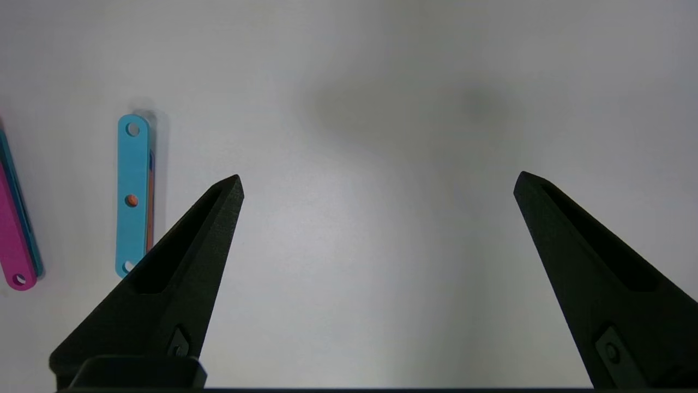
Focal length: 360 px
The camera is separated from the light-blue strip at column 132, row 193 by 24.8 cm.
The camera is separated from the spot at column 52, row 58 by 23.9 cm.
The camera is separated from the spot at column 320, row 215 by 26.3 cm.
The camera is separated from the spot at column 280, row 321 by 27.8 cm.
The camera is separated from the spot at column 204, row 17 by 23.5 cm.
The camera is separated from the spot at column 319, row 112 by 24.9 cm.
